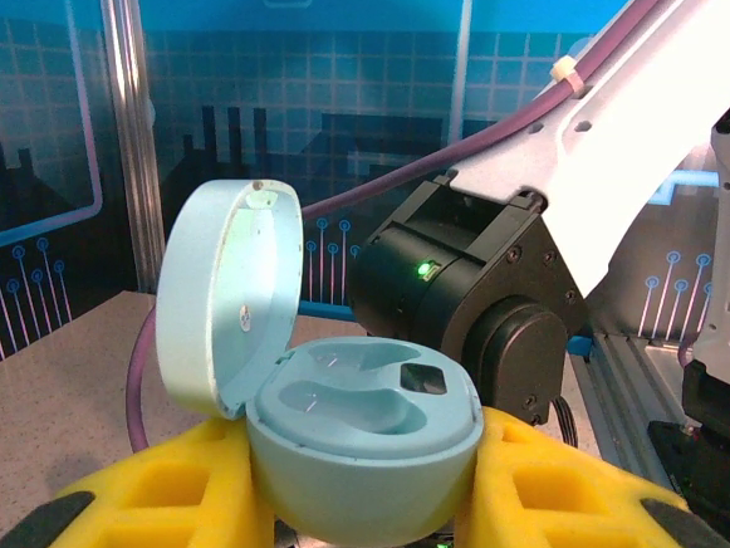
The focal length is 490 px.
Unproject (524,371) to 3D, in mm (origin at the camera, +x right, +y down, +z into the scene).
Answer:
(52, 32, 161)

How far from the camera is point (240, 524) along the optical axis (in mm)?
62

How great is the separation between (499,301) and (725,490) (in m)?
0.377

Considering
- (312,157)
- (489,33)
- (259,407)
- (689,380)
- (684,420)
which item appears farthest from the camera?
(312,157)

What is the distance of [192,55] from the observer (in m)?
0.715

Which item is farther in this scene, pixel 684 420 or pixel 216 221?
pixel 684 420

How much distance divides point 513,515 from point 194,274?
5.0cm

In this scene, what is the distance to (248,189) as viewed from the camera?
7.9 centimetres

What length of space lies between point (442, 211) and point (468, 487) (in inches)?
5.51

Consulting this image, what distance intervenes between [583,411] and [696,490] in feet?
0.434

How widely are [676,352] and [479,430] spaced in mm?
724

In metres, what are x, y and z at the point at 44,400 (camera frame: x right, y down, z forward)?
(-0.355, 0.140, 0.533)

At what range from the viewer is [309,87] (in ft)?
2.279

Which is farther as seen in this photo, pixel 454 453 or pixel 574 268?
pixel 574 268

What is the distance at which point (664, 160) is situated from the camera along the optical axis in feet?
0.633

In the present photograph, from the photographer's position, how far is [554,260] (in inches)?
6.74

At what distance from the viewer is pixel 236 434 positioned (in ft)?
0.251

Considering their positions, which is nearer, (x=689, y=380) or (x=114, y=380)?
(x=689, y=380)

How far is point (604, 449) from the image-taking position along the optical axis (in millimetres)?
501

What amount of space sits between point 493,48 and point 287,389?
652 millimetres

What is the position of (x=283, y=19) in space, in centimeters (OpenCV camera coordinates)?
(-11.4, -35.5, 67.0)

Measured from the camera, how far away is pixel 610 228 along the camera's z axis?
185 millimetres

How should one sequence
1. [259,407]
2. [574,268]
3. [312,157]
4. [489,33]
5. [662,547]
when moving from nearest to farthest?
[662,547]
[259,407]
[574,268]
[489,33]
[312,157]
